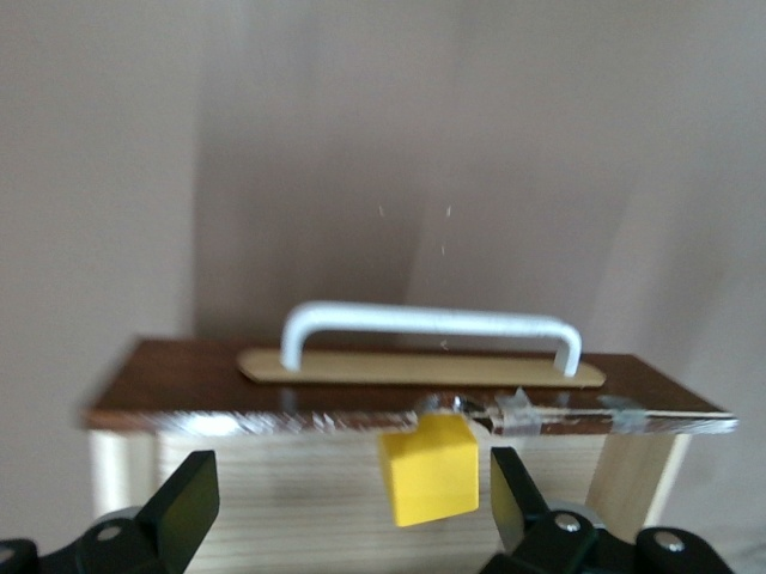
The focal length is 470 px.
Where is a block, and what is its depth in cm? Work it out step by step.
Position in the image: (431, 469)
Edges: (383, 479), (479, 455)
Size in the image = √((479 - 383)² + (479 - 455)²) = 99 px
Actual size ≈ 5.2 cm
Depth = focal length · actual size / size in the image = 470 · 5.2 / 99 = 24.7 cm
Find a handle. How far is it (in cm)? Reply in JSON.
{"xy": [431, 321], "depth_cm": 23.2}
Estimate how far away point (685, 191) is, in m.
0.401
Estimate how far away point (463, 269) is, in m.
0.386
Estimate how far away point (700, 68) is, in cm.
36.2
